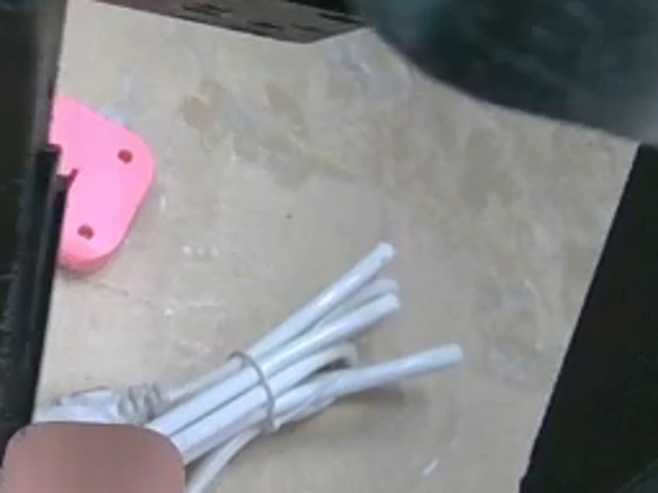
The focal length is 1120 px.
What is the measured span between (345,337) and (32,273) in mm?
256

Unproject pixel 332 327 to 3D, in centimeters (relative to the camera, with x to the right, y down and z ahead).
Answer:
(0.0, 2.8, 39.5)

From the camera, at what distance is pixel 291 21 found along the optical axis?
156 millimetres

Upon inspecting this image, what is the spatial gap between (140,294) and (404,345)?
0.351 ft

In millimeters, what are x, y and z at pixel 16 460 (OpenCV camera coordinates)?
(-42, 29, 146)

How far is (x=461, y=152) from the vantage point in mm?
497

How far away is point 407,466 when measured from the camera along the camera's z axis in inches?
16.81

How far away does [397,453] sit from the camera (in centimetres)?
42.7

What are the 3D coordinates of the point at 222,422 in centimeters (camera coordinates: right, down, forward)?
(-3.5, 5.8, 36.5)

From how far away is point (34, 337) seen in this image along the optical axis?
0.16m

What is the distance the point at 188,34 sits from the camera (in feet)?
1.53

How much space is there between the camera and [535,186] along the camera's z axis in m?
0.51

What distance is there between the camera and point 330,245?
0.45 meters

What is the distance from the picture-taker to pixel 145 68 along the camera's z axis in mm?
451

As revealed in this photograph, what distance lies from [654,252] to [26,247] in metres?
0.10
